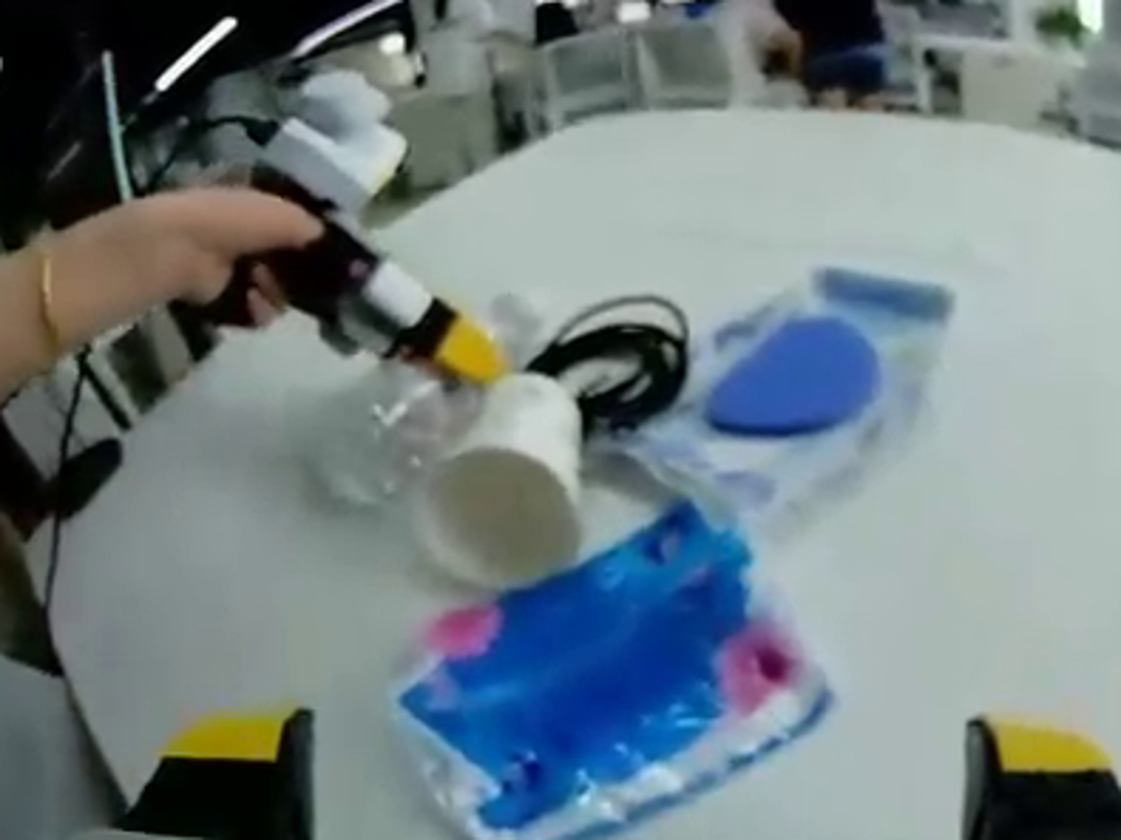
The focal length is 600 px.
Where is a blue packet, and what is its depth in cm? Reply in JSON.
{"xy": [571, 708], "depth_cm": 18.6}
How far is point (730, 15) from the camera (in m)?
2.017
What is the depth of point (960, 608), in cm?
20.2
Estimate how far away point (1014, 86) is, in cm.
204.6
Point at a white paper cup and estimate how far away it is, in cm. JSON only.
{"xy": [500, 500], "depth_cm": 22.8}
